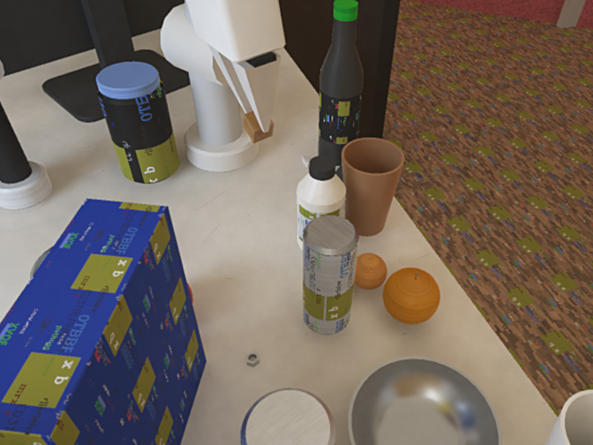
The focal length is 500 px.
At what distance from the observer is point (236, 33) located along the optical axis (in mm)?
408

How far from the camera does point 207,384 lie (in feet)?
1.660

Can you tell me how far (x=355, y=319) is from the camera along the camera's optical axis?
55.9 centimetres

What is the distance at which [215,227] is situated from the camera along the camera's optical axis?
667mm

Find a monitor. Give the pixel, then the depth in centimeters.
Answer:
(66, 35), 82.5 centimeters

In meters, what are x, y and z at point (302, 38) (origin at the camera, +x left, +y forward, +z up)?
(-0.022, 1.777, 0.649)

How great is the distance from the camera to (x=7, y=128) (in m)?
0.640

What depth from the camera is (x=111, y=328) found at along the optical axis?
1.004 ft

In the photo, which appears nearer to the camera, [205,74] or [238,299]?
[238,299]

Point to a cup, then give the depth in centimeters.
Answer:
(370, 187), 58.3 centimeters

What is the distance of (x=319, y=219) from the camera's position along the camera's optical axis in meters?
0.482

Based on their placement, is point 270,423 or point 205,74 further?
point 205,74

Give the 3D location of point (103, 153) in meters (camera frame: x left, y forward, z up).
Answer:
(0.291, 0.785, 0.105)

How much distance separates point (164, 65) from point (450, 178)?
107.7 centimetres

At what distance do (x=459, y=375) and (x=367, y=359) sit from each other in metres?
0.097

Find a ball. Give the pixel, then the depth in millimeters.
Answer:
(370, 271), 560 millimeters

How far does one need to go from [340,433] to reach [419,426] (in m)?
0.075

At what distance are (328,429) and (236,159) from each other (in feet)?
1.541

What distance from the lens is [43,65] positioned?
0.986 meters

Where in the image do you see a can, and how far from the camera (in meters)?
(328, 273), 0.470 meters

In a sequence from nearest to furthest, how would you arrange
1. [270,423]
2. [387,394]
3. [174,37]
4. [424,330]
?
[270,423]
[387,394]
[424,330]
[174,37]
